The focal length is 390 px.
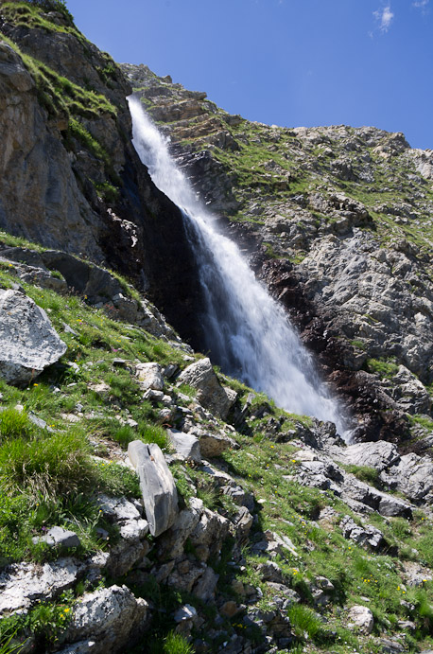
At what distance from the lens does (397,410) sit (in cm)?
2436

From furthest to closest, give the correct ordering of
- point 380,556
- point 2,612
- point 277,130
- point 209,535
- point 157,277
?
point 277,130 > point 157,277 > point 380,556 > point 209,535 > point 2,612

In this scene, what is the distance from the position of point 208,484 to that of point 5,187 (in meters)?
12.5

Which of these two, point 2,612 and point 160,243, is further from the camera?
point 160,243

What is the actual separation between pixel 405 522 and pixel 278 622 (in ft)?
23.8

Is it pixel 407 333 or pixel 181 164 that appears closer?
pixel 407 333

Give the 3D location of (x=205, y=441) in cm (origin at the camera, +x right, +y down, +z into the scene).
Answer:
(-21, 218, 748)

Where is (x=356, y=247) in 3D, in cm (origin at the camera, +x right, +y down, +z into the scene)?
(1181, -668, 3303)

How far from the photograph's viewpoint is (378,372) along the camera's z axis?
26531 mm

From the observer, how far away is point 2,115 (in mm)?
13453

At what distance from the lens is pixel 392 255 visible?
32344 millimetres

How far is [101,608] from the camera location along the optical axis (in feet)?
10.1

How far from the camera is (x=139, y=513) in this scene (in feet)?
13.2

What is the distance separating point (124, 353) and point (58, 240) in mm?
8060

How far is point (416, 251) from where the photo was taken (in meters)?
35.0

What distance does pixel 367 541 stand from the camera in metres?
8.66

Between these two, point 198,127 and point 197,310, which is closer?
point 197,310

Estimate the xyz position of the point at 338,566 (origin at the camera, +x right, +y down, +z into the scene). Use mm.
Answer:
(2195, 4289, 7039)

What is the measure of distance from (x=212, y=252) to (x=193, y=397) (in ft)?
67.9

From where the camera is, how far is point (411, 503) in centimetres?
1263

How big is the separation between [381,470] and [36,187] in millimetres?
16089

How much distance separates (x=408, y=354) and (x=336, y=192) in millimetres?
20290

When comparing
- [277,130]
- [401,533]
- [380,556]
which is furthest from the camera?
[277,130]
